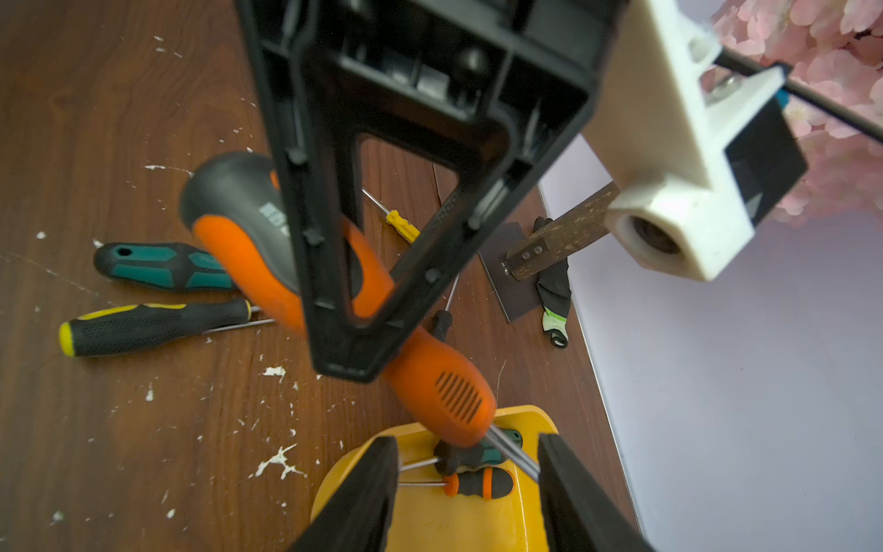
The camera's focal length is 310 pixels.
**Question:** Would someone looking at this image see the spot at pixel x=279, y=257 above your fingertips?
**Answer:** yes

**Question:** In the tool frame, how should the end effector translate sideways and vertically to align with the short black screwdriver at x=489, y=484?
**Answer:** 30 mm right; 207 mm down

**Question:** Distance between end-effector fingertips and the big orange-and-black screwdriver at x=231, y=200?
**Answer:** approximately 87 mm

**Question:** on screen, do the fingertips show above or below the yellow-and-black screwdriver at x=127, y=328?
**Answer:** below

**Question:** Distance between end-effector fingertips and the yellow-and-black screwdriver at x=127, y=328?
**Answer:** approximately 217 mm

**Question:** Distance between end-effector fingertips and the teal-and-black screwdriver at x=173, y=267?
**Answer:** approximately 233 mm

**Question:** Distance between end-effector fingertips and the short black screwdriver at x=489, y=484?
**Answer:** approximately 241 mm

